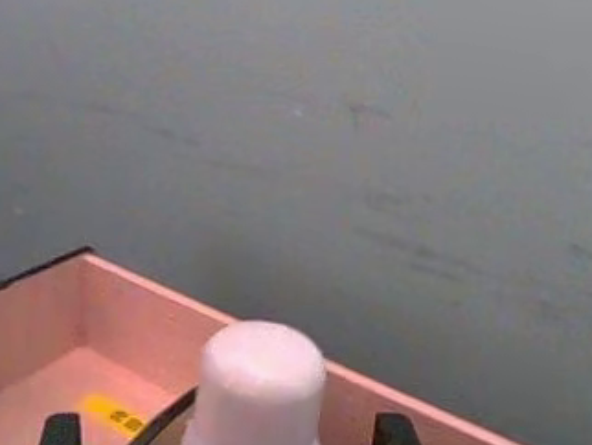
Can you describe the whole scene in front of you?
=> A white, rounded object like a bottle or its cap stands between the dark fingertips of my gripper. Behind it is a pink bin with a dark divider and something yellow with dark markings inside. The background is a plain grey surface with some dark scuff marks.
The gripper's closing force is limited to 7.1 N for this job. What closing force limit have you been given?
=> 7.1 N
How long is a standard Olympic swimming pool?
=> A standard Olympic swimming pool is 50 metres long.
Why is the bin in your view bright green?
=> The bin isn't green; it's pink.
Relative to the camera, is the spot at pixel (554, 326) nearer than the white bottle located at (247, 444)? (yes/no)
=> no
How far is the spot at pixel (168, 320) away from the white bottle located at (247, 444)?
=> approximately 146 millimetres
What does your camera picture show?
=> It shows a white, cap-like object in front of a pink, open bin, with a scuffed grey surface behind.
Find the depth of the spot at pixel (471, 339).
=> approximately 345 millimetres
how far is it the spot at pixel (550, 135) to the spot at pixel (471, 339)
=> approximately 101 millimetres
